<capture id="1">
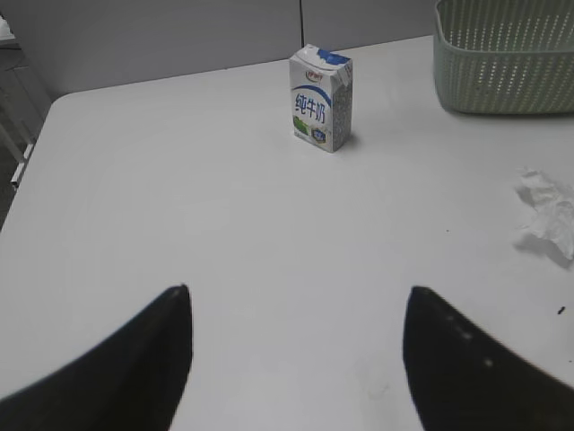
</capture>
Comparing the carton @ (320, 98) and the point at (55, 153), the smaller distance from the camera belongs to the carton @ (320, 98).
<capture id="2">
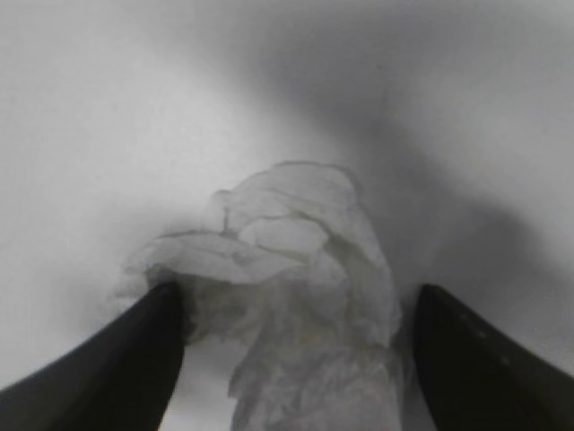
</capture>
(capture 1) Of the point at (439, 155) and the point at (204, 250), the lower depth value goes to the point at (204, 250).
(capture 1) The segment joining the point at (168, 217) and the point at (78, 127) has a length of 23 cm.
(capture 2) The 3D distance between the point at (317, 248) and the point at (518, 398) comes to 5 cm.
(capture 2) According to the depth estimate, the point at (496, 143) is 11 cm from the camera.
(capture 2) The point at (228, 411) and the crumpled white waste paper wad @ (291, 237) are 6 cm apart.
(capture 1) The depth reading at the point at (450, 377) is 9 cm.
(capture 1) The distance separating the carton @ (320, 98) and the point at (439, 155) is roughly 15 cm.
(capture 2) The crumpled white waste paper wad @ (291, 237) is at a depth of 11 cm.
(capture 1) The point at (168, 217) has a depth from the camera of 46 cm.
